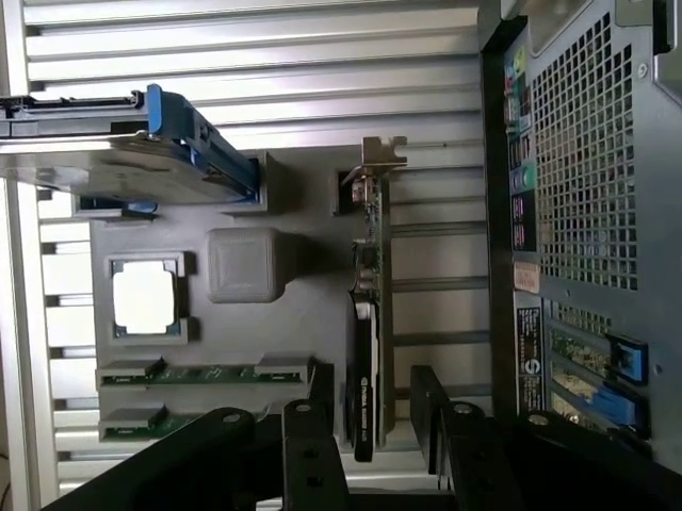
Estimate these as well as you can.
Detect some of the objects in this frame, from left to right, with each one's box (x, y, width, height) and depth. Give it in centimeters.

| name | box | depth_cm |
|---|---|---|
| green RAM module | [98, 359, 210, 29] | 29.2 |
| green RAM module | [99, 407, 101, 35] | 28.3 |
| grey plastic mounting fixture | [105, 251, 87, 95] | 29.4 |

